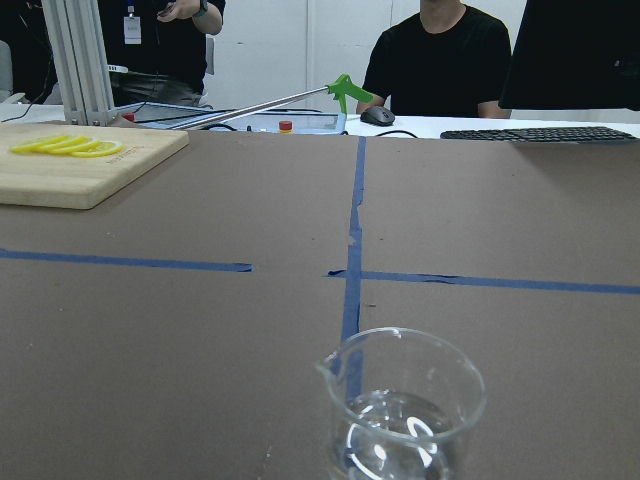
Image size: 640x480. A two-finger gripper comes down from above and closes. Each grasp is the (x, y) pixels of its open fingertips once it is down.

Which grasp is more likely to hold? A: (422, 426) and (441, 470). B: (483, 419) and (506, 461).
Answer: A

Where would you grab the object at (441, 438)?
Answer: [[424, 424], [432, 469]]

